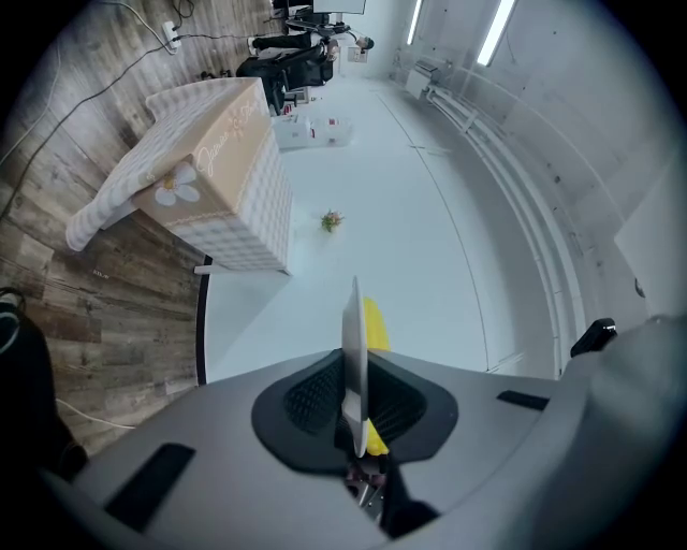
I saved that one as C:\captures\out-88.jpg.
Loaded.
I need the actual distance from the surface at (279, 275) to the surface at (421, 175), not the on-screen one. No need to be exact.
1.56 m
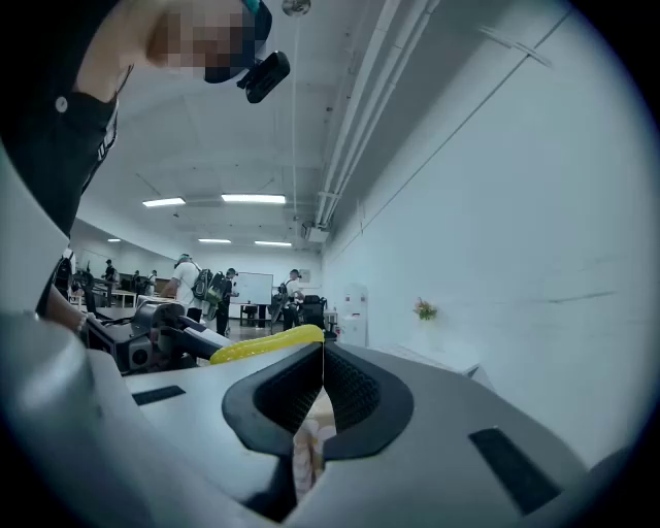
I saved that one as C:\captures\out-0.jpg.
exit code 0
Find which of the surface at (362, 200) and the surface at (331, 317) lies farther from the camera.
The surface at (331, 317)
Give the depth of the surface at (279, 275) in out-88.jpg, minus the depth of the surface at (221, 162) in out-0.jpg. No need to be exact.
-1.10 m
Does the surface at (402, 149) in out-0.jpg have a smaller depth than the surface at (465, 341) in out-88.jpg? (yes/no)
No
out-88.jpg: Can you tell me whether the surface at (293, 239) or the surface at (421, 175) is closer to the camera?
The surface at (293, 239)
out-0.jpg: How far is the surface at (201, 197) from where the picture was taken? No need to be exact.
2.85 m
